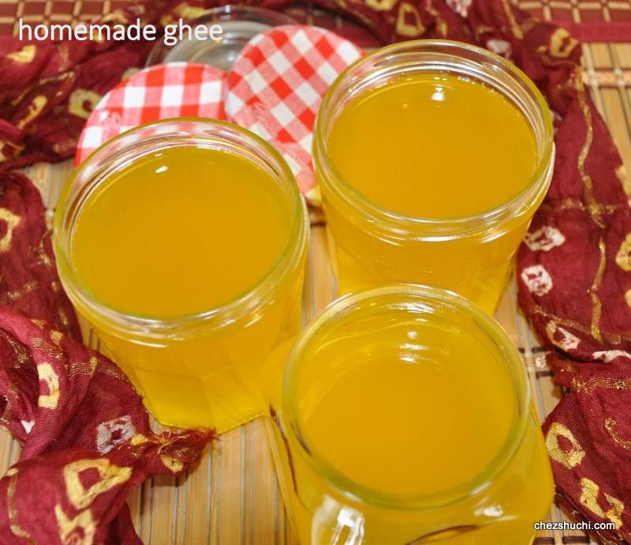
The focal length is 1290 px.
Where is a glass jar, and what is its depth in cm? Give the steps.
Pixel: (210, 336)
Edge pixels: (160, 123), (219, 431)
Span in the image = sqrt((219 - 160)^2 + (431 - 123)^2) = 314 px
True span: about 10.5 cm
Distance = focal length * true span / span in the image = 1290 * 10.5 / 314 = 43.1 cm
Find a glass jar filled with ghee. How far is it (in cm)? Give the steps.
Pixel: (186, 264)
Edge pixels: (162, 122), (219, 430)
Span in the image = sqrt((219 - 162)^2 + (430 - 122)^2) = 313 px
True span: about 10.6 cm
Distance = focal length * true span / span in the image = 1290 * 10.6 / 313 = 43.7 cm
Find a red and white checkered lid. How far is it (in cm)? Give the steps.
Pixel: (287, 89)
Edge pixels: (296, 26), (303, 193)
Span in the image = sqrt((303 - 296)^2 + (193 - 26)^2) = 167 px
True span: about 6.7 cm
Distance = focal length * true span / span in the image = 1290 * 6.7 / 167 = 51.8 cm
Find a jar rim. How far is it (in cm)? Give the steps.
Pixel: (209, 313)
Edge pixels: (55, 252), (304, 204)
Span in the image = sqrt((304 - 55)^2 + (252 - 204)^2) = 254 px
True span: about 8.3 cm
Distance = focal length * true span / span in the image = 1290 * 8.3 / 254 = 42.2 cm
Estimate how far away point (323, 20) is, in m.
0.56
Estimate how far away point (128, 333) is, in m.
0.41
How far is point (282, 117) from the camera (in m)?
0.51
